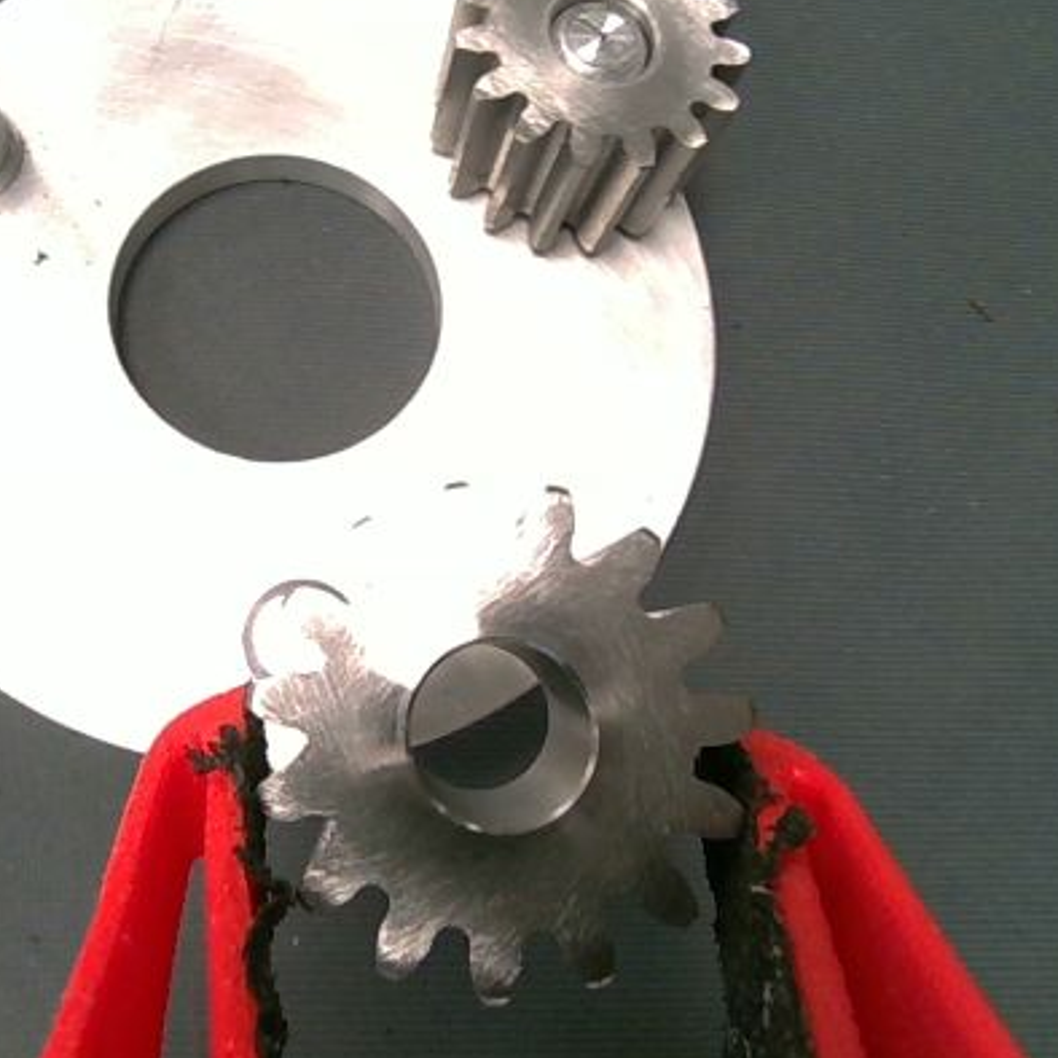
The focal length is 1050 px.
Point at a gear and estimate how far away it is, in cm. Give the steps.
Position in the image: (589, 68)
Edge pixels: (454, 18), (701, 150)
Apparent size = sqrt((701 - 454)^2 + (150 - 18)^2) = 280 px
True size: about 3.7 cm
Depth = focal length * true size / apparent size = 1050 * 3.7 / 280 = 13.9 cm
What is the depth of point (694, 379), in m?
0.16
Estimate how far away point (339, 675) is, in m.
0.08
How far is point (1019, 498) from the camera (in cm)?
17.2
